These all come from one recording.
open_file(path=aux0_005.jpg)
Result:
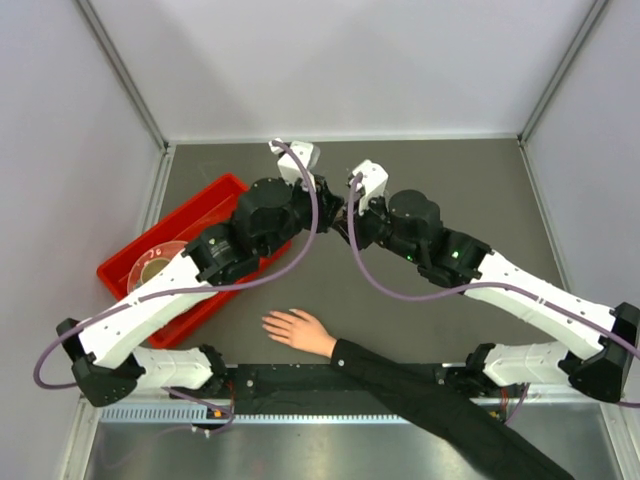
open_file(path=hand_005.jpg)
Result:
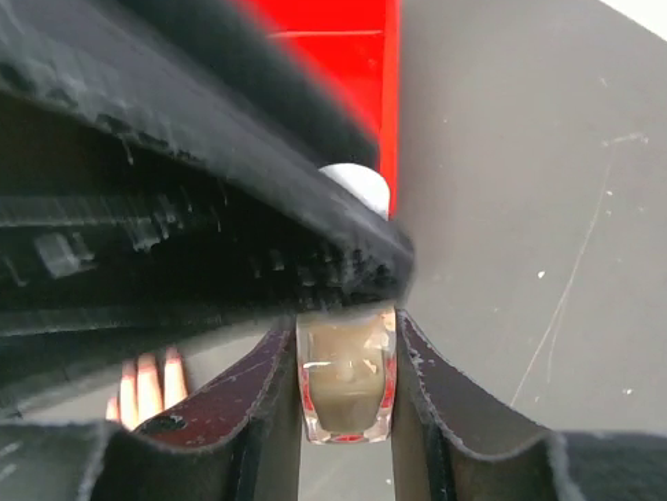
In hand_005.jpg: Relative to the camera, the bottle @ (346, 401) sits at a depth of 11 cm.
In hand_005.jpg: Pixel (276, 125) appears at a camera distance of 9 cm.
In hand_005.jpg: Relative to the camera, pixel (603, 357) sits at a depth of 42 cm.
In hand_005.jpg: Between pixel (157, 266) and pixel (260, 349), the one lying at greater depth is pixel (260, 349).
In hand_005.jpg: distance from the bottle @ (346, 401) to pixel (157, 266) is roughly 5 cm
